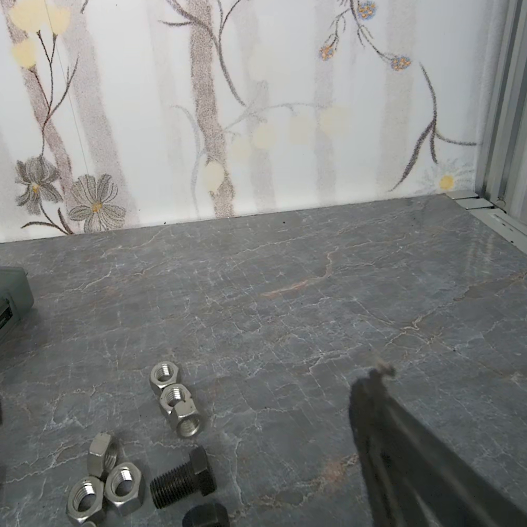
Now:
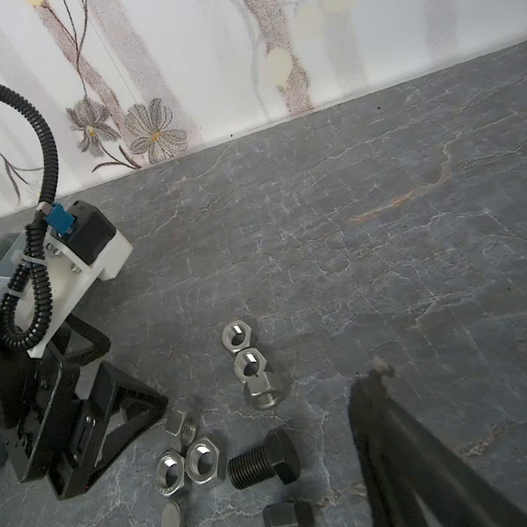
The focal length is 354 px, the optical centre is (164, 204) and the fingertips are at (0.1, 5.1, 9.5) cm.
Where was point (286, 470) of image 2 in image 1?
[208, 480]
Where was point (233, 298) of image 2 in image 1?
[160, 346]
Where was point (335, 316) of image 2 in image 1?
[249, 364]
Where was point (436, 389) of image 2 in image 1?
[324, 418]
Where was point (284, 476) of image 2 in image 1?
[205, 489]
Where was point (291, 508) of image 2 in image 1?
[214, 510]
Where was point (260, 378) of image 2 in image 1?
[187, 403]
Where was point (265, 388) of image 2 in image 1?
[191, 411]
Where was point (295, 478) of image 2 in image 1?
[214, 492]
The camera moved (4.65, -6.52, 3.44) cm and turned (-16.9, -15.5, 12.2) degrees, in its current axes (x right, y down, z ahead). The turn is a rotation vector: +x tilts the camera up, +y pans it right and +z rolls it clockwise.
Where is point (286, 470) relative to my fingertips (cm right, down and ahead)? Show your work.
Match in image 1: (208, 480)
Lens distortion: small
Corrected for the turn = (208, 480) rotated by (16.9, 15.5, -12.2) degrees = (340, 333)
Shift in y = 333 - 470 = -137 px
Pixels from centre = 333 - 204 = 129 px
Depth = (focal length × move down - pixels from centre × move ahead) / shift = (354 × (-6.52) - 129 × 3.44) / (-137) = (-2308.08 - 443.76) / (-137) = -2751.84 / (-137) = 20.1 cm
Right of the camera ≈ 6.9 cm
Down from the camera ≈ 14.1 cm
Offset = (right, down, depth) - fingertips = (6.9, 14.1, 20.1) - (0.1, 5.1, 9.5) = (6.8, 9.0, 10.6) cm
Would the fingertips close on that exact spot? no
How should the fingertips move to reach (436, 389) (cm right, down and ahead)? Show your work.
Match in image 1: (324, 418)
Lens distortion: small
Corrected for the turn = (324, 418) rotated by (16.9, 15.5, -12.2) degrees = (465, 270)
Shift in y = 270 - 389 = -119 px
Pixels from centre = 270 - 204 = 66 px
Depth = (focal length × move down - pixels from centre × move ahead) / shift = (354 × (-6.52) - 66 × 3.44) / (-119) = (-2308.08 - 227.04) / (-119) = -2535.12 / (-119) = 21.3 cm
Right of the camera ≈ 16.3 cm
Down from the camera ≈ 10.4 cm
Offset = (right, down, depth) - fingertips = (16.3, 10.4, 21.3) - (0.1, 5.1, 9.5) = (16.2, 5.3, 11.8) cm
Would the fingertips close on that exact spot? no
